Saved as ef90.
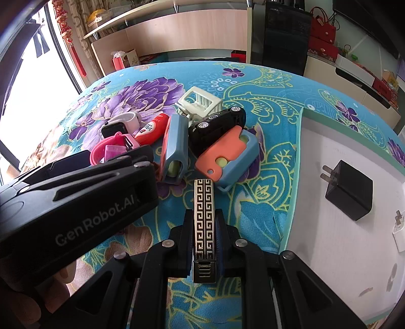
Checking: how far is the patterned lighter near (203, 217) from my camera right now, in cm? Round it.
Roughly 11 cm
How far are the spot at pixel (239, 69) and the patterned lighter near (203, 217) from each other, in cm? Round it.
Roughly 30 cm
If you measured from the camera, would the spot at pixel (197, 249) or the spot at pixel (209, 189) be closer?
The spot at pixel (197, 249)
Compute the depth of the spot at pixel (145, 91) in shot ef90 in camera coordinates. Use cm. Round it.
Roughly 26 cm
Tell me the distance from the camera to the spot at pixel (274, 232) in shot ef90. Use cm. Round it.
Roughly 11 cm
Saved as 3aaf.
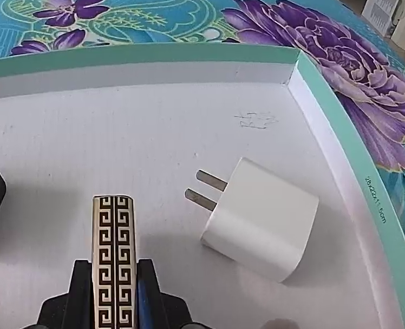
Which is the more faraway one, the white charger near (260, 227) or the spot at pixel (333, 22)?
The spot at pixel (333, 22)
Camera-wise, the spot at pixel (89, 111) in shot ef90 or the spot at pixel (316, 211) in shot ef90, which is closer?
The spot at pixel (316, 211) in shot ef90
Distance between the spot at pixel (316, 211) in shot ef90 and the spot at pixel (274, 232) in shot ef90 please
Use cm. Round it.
Roughly 5 cm
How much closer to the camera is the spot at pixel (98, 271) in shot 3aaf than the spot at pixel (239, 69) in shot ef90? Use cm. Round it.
16 cm
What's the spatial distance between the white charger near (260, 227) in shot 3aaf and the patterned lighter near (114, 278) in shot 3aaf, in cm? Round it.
Roughly 6 cm
